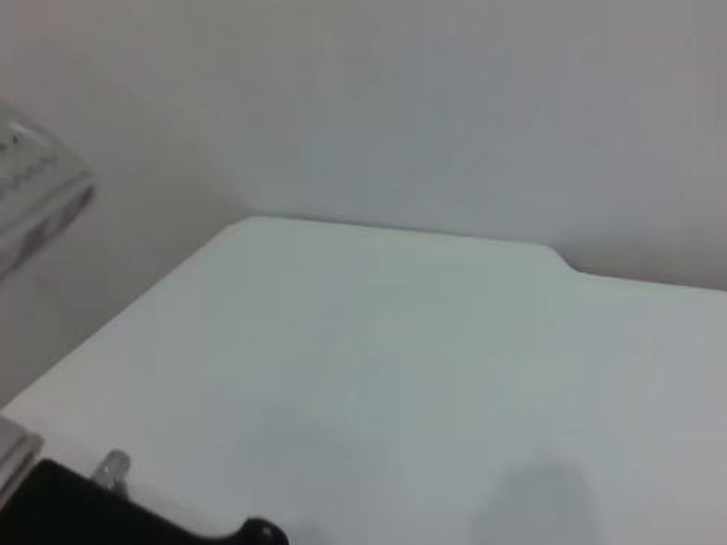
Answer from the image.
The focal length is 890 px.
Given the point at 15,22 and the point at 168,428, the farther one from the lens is the point at 15,22.
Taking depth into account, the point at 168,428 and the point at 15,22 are 42.7 centimeters apart.
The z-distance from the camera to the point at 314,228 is 77.1 centimeters.
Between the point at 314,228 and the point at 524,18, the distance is 35.9 centimeters.
